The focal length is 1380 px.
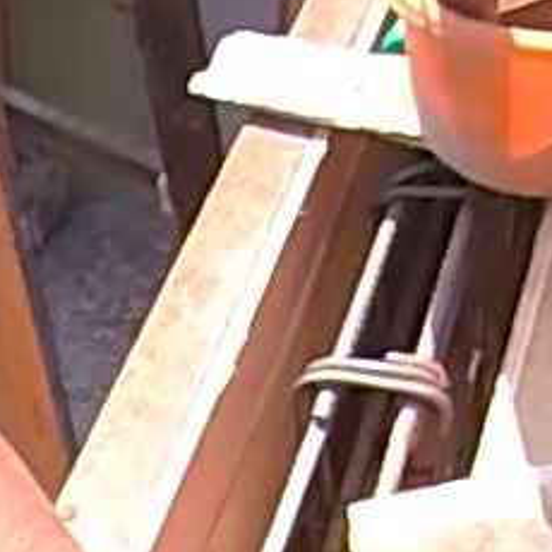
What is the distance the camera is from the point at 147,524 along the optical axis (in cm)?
72.5

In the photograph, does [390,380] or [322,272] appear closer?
[390,380]

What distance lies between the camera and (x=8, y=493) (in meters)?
0.263

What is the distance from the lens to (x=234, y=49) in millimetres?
952

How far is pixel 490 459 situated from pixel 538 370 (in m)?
0.097

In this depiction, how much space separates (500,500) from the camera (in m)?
0.688

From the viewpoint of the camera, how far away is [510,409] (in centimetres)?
76.8

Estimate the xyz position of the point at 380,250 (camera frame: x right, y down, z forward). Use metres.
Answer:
(0.071, -0.017, 0.931)

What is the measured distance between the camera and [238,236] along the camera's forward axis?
87.5 cm

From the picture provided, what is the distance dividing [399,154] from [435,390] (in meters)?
0.179

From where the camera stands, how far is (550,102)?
763 millimetres

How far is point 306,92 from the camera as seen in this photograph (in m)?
0.950

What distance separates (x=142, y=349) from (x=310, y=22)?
339 mm

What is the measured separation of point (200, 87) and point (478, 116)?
21.6 centimetres

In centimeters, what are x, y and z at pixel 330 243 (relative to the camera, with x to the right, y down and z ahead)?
(3.6, -2.2, 92.5)

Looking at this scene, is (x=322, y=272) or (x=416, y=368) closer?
(x=416, y=368)

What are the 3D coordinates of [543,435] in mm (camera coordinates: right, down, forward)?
(152, 91, 777)

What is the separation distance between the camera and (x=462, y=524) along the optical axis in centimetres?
67.5

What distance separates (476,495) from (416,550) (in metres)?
0.046

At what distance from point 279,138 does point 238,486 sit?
22.8cm
